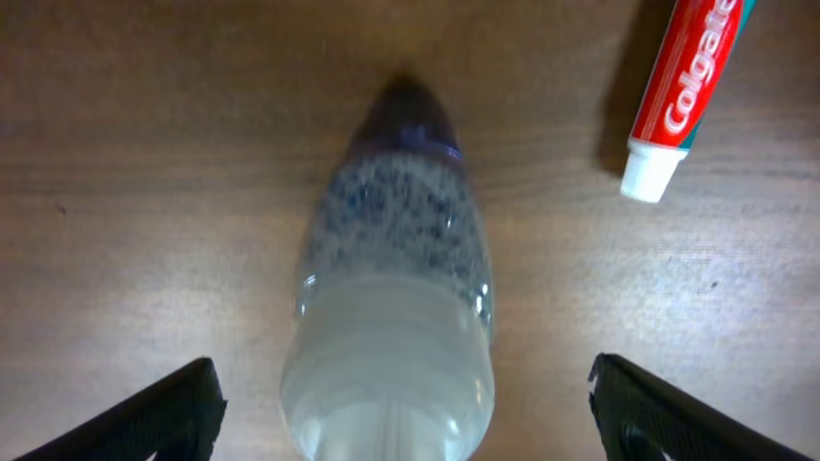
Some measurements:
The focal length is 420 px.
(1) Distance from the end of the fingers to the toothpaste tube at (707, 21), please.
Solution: 157 millimeters
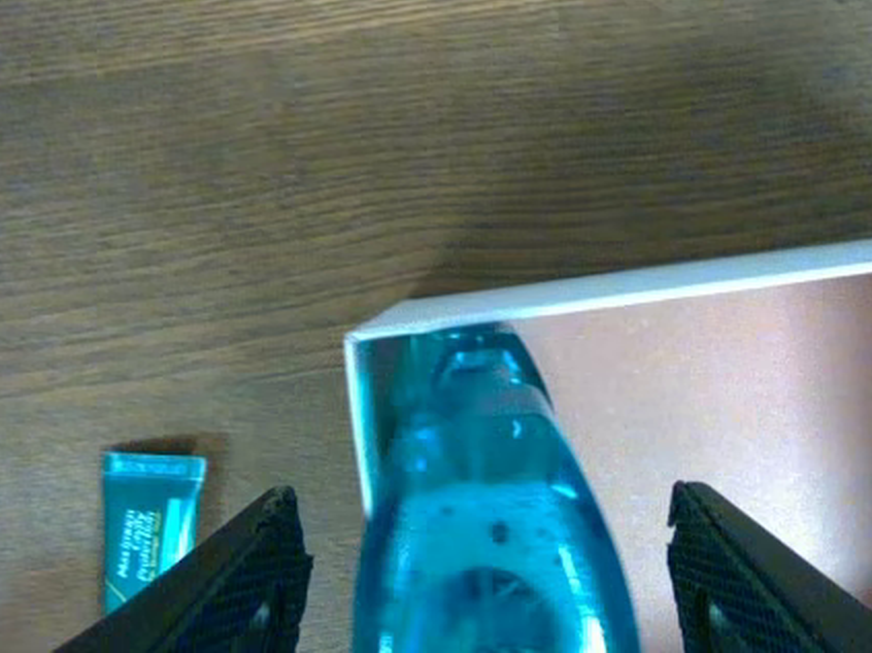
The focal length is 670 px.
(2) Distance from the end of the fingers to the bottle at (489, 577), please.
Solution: 20 millimeters
